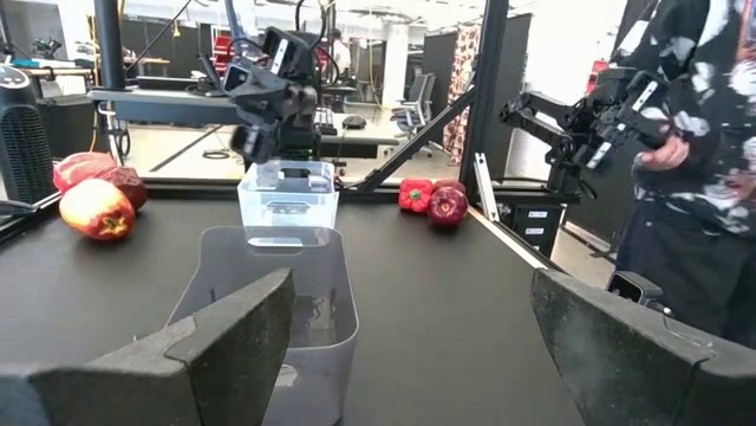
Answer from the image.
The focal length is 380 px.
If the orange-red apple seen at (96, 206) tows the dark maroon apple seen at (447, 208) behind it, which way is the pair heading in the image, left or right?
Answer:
Left
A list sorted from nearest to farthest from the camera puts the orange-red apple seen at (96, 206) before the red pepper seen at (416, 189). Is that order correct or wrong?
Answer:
Correct
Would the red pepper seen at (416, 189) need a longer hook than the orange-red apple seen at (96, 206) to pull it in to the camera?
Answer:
Yes
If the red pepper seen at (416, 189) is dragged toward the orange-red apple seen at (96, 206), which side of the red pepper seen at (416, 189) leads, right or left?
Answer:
Left
